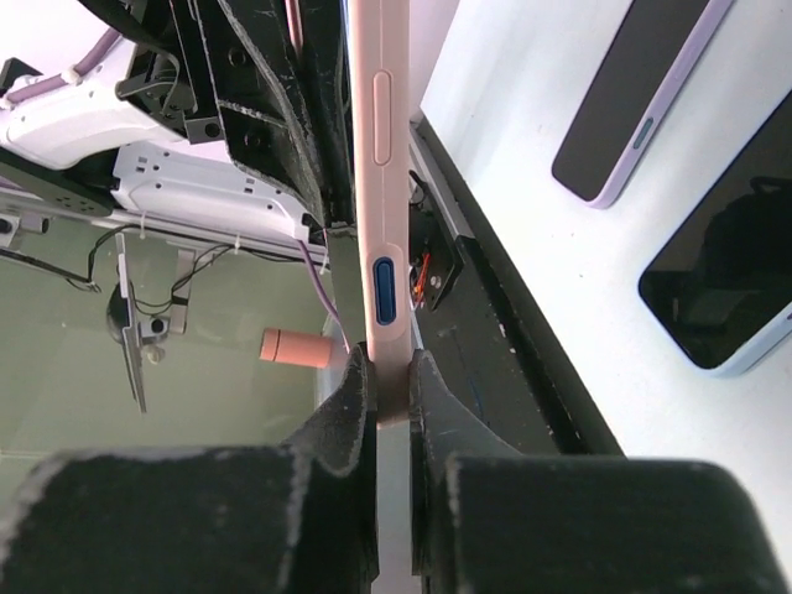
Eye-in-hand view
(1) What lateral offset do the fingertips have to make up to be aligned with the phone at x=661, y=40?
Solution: Right 15.5 cm
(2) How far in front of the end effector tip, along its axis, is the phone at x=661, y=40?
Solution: Roughly 21.6 cm
